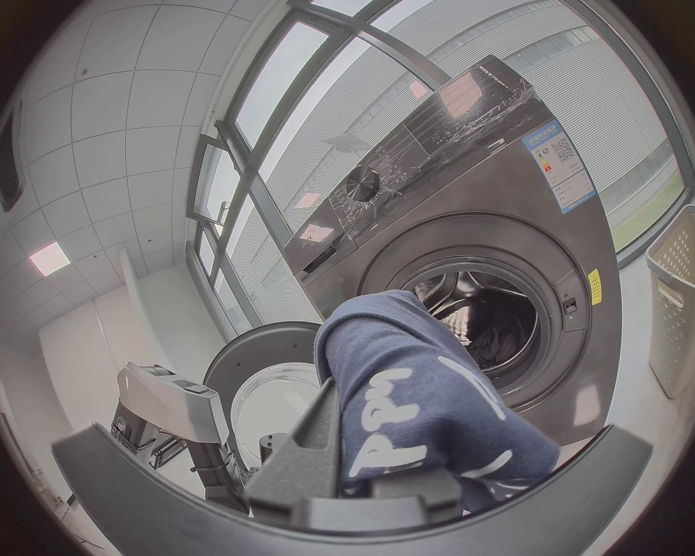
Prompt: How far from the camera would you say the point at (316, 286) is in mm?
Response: 456 mm

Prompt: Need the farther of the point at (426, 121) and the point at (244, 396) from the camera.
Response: the point at (244, 396)

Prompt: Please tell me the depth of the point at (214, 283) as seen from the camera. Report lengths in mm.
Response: 3109 mm

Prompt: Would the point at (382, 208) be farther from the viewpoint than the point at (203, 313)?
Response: no

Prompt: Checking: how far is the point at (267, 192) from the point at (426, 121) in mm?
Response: 1689 mm

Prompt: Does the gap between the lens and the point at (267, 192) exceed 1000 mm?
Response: yes

